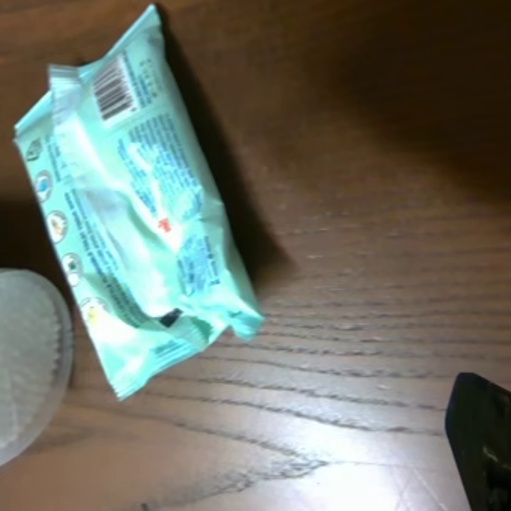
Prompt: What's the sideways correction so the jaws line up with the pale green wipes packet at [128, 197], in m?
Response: left by 0.024 m

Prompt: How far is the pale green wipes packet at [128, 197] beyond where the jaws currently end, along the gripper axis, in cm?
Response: 10.2 cm

